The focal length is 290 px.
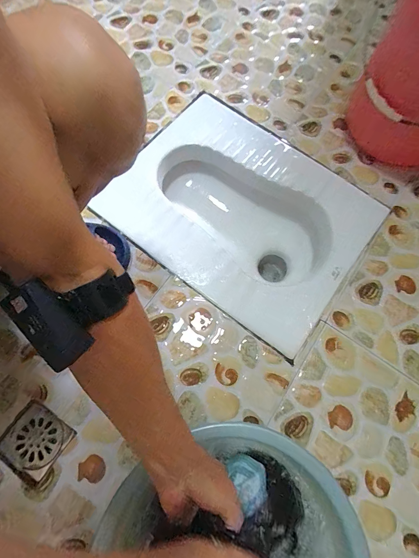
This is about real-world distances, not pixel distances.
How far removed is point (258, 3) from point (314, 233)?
0.713 metres

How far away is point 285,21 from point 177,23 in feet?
1.168

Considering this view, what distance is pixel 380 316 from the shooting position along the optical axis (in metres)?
0.569

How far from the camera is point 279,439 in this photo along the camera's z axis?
15.28 inches

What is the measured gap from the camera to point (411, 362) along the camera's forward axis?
21.48 inches

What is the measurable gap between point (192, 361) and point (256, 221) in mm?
423

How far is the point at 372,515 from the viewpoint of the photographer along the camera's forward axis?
1.536ft

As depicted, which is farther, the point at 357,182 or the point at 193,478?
the point at 357,182

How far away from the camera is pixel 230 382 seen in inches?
20.52

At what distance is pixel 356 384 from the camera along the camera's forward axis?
0.528m

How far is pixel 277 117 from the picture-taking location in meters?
0.714

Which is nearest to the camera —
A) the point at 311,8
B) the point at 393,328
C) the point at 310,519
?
the point at 310,519

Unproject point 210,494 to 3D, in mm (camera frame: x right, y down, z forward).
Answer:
(1, 231, 312)

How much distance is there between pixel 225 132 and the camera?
722mm

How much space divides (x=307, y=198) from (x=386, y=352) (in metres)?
0.363

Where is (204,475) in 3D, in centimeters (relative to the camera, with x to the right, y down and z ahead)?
(-0.6, 21.2, 31.4)

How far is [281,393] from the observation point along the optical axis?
0.516 m

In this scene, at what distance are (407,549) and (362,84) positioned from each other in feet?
2.733

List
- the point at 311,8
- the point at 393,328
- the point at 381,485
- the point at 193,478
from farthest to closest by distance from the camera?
the point at 311,8, the point at 393,328, the point at 381,485, the point at 193,478

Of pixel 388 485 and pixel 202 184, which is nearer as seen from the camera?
pixel 388 485

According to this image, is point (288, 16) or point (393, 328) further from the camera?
point (288, 16)

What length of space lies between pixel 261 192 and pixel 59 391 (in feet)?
1.973

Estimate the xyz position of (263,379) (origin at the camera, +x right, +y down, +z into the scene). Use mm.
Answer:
(96, 180, 522)
